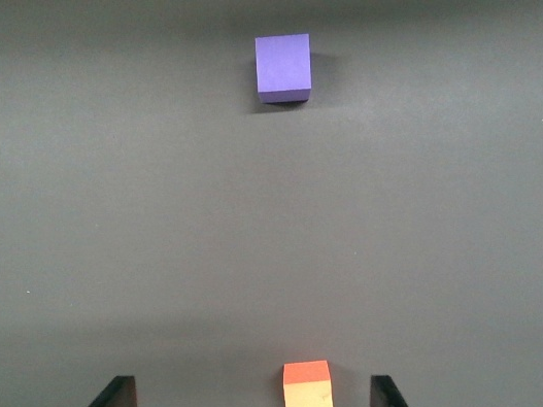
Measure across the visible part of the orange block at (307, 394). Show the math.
Physical span ≈ 6.4 cm
Edge pixels: (283, 397), (332, 392)
Apparent span = sqrt((332 - 283)^2 + (397 - 392)^2) = 49 px
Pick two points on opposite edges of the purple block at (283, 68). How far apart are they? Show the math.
Physical span ≈ 6.3 cm
Edge pixels: (255, 70), (310, 68)
Apparent span = sqrt((310 - 255)^2 + (70 - 68)^2) = 55 px
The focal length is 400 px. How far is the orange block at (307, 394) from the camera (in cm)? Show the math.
Distance = focal length * physical span / apparent span = 400 * 6.4 / 49 = 52.2 cm
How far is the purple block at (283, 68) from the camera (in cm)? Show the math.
Distance = focal length * physical span / apparent span = 400 * 6.3 / 55 = 45.8 cm
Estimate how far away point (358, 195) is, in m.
0.53
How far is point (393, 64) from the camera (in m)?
0.51
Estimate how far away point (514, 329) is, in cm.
55.0
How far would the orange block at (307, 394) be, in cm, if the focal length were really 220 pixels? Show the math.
Distance = focal length * physical span / apparent span = 220 * 6.4 / 49 = 28.7 cm
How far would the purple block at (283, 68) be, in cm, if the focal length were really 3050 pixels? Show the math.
Distance = focal length * physical span / apparent span = 3050 * 6.3 / 55 = 349.4 cm
